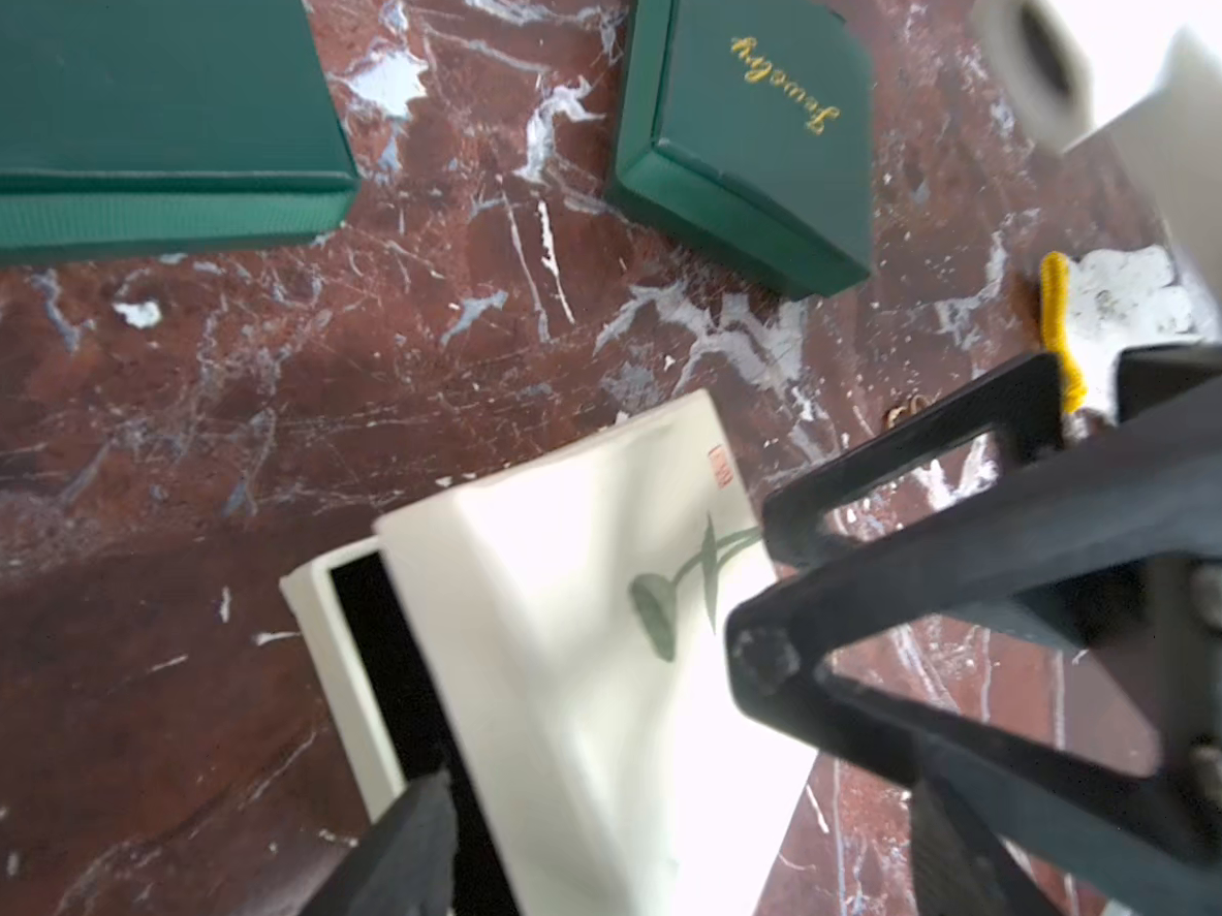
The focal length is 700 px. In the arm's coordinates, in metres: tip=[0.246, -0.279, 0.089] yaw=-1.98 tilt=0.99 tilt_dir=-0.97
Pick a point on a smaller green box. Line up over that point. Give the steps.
Smaller green box: pixel (743, 123)
Spot straight below the gripper: (601, 796)
Gap right in the picture ≈ 0.046 m
Gap up in the picture ≈ 0.154 m
Picture right, in the arm's axes = (cos(yaw), sin(yaw)) = (cos(-1.98), sin(-1.98)) = (-0.398, -0.917)
Picture up, in the arm's axes = (-sin(yaw), cos(yaw)) = (0.917, -0.398)
Move = gap right · picture right + gap up · picture up = 0.046 · (-0.398, -0.917) + 0.154 · (0.917, -0.398) = (0.123, -0.103) m
Target = tip + move = (0.246, -0.279) + (0.123, -0.103) = (0.369, -0.382) m
Distance to move = √(0.123² + (-0.103)²) = 0.160 m
Lined up to begin with (within 0.02 m)? 0.160 ≥ 0.02, so no
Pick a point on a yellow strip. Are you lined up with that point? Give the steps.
Yellow strip: pixel (1054, 260)
Spot straight below the gripper: (601, 796)
Gap right in the picture ≈ 0.282 m
Gap up in the picture ≈ 0.206 m
Picture right, in the arm's axes = (cos(yaw), sin(yaw)) = (cos(-1.98), sin(-1.98)) = (-0.398, -0.917)
Picture up, in the arm's axes = (-sin(yaw), cos(yaw)) = (0.917, -0.398)
Move = gap right · picture right + gap up · picture up = 0.282 · (-0.398, -0.917) + 0.206 · (0.917, -0.398) = (0.077, -0.341) m
Target = tip + move = (0.246, -0.279) + (0.077, -0.341) = (0.323, -0.620) m
Distance to move = √(0.077² + (-0.341)²) = 0.350 m
Lined up (within 0.02 m)? 0.350 ≥ 0.02, so no
